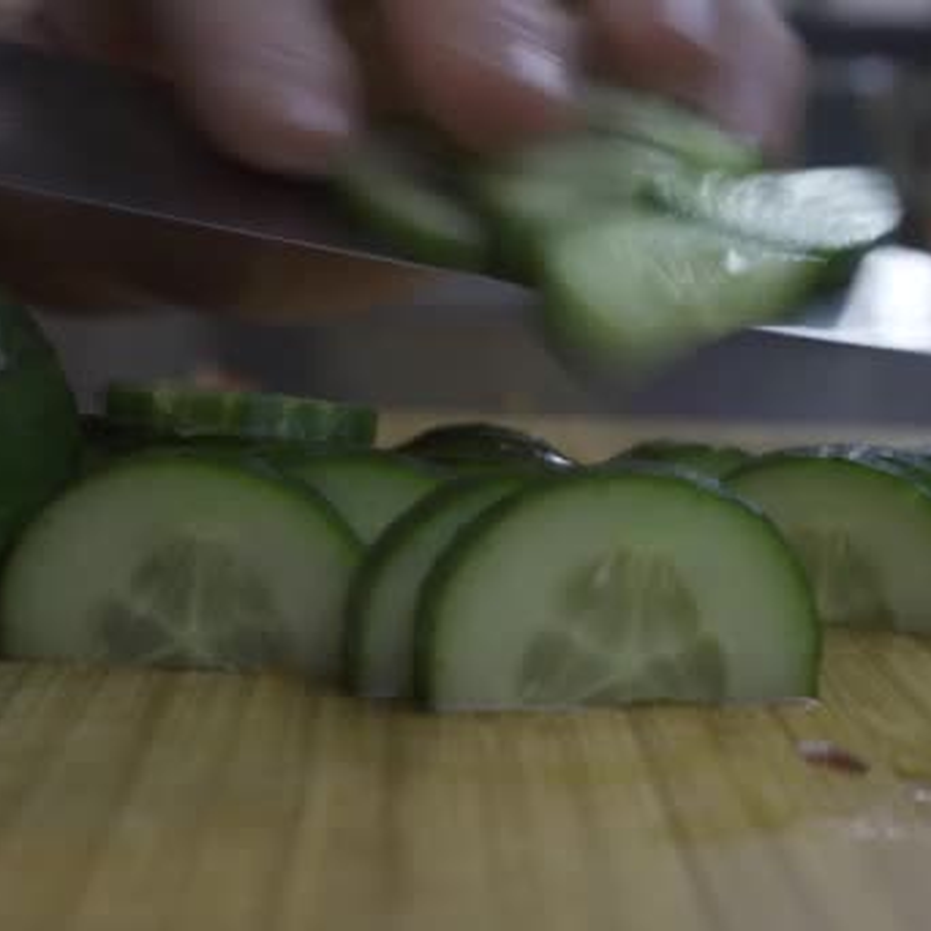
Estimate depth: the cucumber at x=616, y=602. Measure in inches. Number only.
11.4

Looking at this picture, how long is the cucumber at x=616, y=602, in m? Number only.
0.041

